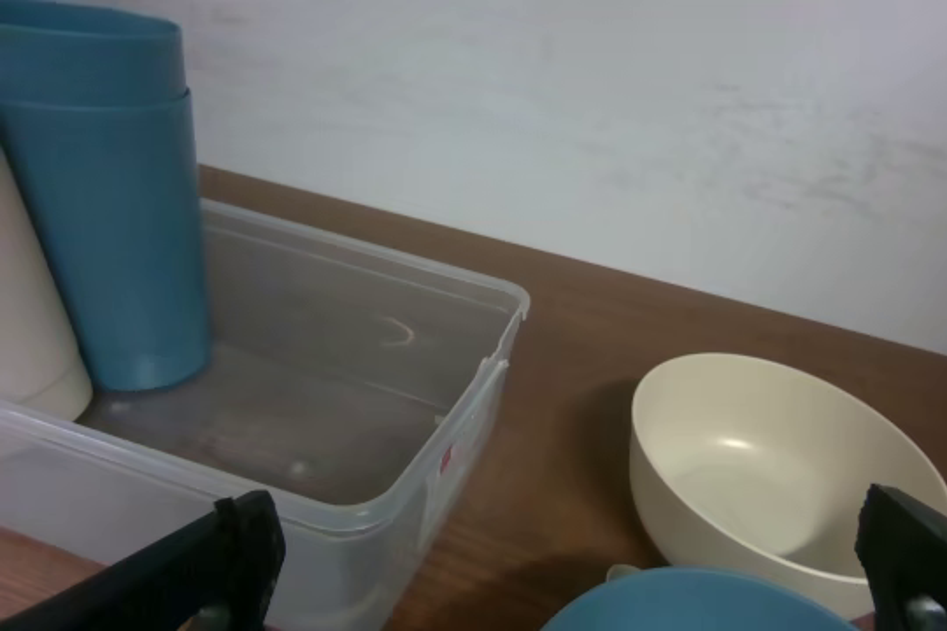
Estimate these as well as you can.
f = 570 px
Query: Could you work out how far sideways the hand must move to line up with the blue cup at (102,158)?
Result: 0.213 meters left.
Query: The container at (334,414) — depth?
Result: Looks like 0.357 meters.
Query: how much left or right till im lined up with the container at (334,414)
Result: Probably 0.141 meters left.
Query: Does the TCP fall short of the blue cup at (102,158) after 0.42 meters along its heading? (yes/no)
Result: No.
